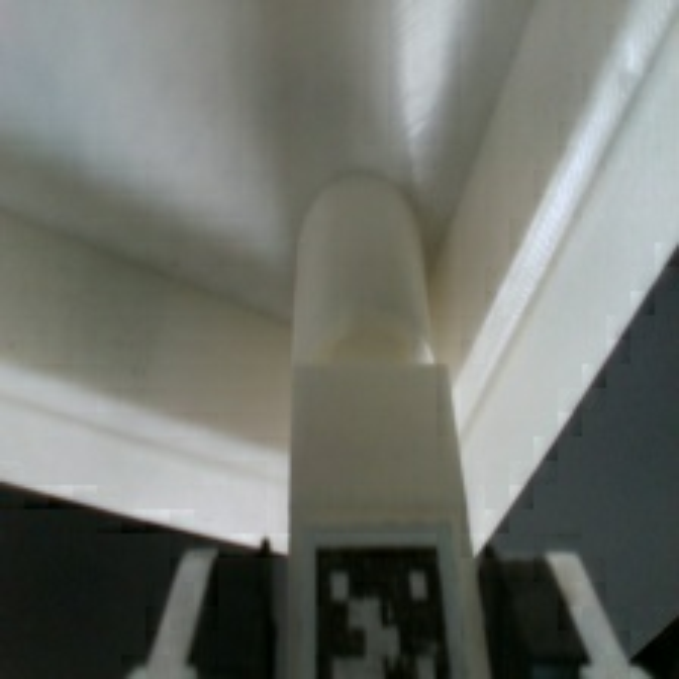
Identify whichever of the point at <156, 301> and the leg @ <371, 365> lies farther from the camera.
The point at <156, 301>
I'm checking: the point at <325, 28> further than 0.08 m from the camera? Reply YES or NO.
YES
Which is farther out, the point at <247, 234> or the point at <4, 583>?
The point at <4, 583>
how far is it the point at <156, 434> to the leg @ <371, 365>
0.060 m
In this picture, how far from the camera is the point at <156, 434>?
0.112 m
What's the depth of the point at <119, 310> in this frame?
0.116 m
